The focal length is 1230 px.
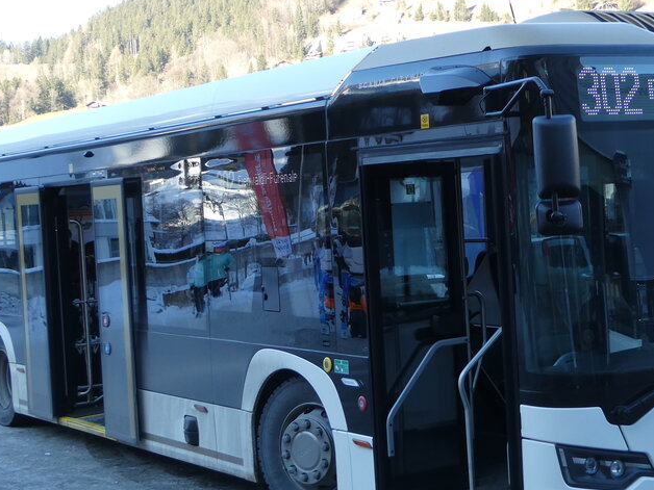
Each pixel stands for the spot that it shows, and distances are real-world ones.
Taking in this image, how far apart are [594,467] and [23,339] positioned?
23.6 ft

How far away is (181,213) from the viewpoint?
885cm

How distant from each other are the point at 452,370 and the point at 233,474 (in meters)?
2.22

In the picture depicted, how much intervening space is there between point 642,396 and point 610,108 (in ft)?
4.63

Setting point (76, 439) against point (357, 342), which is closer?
point (357, 342)

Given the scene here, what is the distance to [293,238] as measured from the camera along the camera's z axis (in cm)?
765

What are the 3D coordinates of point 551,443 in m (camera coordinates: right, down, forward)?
(1.08, 0.96, 5.90)

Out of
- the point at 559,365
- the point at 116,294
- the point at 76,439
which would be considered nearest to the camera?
the point at 559,365

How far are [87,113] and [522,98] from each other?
5.57 metres

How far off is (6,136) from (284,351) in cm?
550

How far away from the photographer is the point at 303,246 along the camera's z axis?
7.55 meters

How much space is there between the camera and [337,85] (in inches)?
287

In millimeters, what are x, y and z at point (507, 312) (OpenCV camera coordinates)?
(886, 332, 5985)

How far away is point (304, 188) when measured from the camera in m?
7.53

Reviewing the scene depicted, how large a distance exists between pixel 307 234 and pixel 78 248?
14.2 ft

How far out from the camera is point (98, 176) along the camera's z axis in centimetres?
1000

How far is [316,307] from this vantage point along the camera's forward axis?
7459 millimetres

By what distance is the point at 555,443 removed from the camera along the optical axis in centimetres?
588

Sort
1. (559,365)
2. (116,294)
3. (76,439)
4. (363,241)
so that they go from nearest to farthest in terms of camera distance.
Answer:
(559,365) < (363,241) < (116,294) < (76,439)

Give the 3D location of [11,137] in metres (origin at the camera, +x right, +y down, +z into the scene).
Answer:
(-3.04, -1.04, 11.99)

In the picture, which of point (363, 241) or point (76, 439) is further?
point (76, 439)

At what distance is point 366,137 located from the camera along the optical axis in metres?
7.02

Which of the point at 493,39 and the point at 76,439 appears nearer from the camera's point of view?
the point at 493,39
